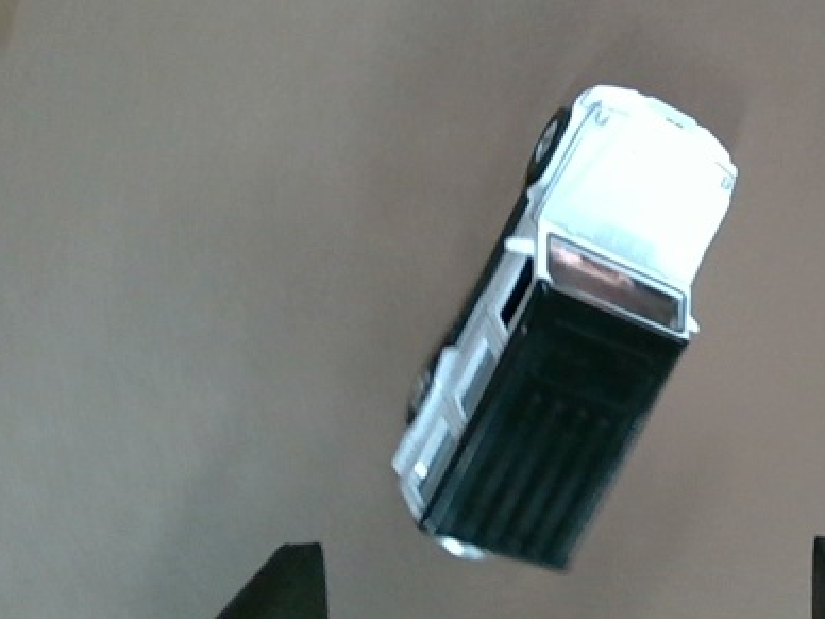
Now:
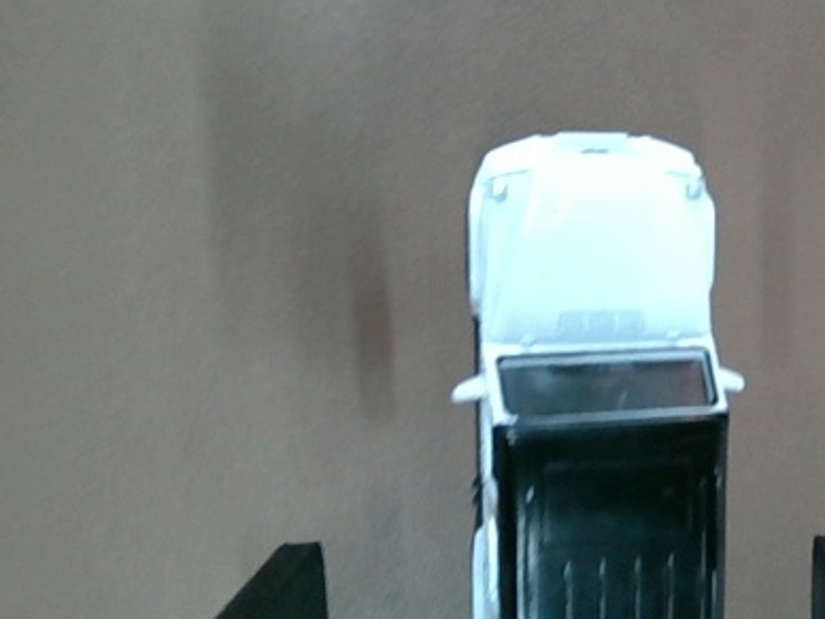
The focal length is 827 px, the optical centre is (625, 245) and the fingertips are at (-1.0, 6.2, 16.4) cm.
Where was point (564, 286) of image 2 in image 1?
[613, 205]
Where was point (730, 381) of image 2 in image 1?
[691, 324]
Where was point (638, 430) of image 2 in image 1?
[627, 326]
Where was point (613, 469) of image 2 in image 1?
[599, 343]
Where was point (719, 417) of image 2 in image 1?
[683, 343]
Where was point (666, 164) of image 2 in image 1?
[716, 156]
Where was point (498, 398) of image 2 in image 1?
[544, 261]
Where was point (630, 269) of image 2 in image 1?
[661, 216]
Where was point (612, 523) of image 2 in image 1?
[580, 379]
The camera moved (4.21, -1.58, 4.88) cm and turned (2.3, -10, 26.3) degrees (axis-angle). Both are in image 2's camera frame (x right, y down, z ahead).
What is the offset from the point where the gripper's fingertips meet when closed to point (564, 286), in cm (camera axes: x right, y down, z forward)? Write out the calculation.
Same point in image 1: (613, 205)
Lens distortion: small
Without the rotation = (613, 205) rotated by (-2.3, 10, -26.3) degrees = (744, 214)
Disparity in x = 744 − 564 = 180 px
Pixels from centre = 744 − 625 = 119 px
Depth = (focal length × move right − pixels from centre × move ahead) / disparity = (827 × 4.21 − 119 × 4.88) / 180 = (3481.67 − 580.72) / 180 = 2900.95 / 180 = 16.1 cm
Right of the camera = (x − centre x) × depth / focal length = (564 − 625) × 16.1 / 827 = -1.2 cm
Down from the camera = (y − centre y) × depth / focal length = (286 − 245) × 16.1 / 827 = 0.8 cm
Offset = (right, down, depth) − fingertips = (-1.2, 0.8, 16.1) − (-1.0, 6.2, 16.4) = (-0.2, -5.4, -0.3) cm
If I closed now, would that point be between the fingertips? no
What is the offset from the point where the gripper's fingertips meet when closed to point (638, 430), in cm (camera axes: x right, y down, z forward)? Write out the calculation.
Same point in image 1: (627, 326)
Lens distortion: small
Without the rotation = (627, 326) rotated by (-2.3, 10, -26.3) degrees = (813, 318)
Disparity in x = 813 − 638 = 175 px
Pixels from centre = 813 − 625 = 188 px
Depth = (focal length × move right − pixels from centre × move ahead) / disparity = (827 × 4.21 − 188 × 4.88) / 175 = (3481.67 − 917.44) / 175 = 2564.23 / 175 = 14.7 cm
Right of the camera = (x − centre x) × depth / focal length = (638 − 625) × 14.7 / 827 = 0.2 cm
Down from the camera = (y − centre y) × depth / focal length = (430 − 245) × 14.7 / 827 = 3.3 cm
Offset = (right, down, depth) − fingertips = (0.2, 3.3, 14.7) − (-1.0, 6.2, 16.4) = (1.2, -2.9, -1.7) cm
If I closed now, would that point be between the fingertips? no
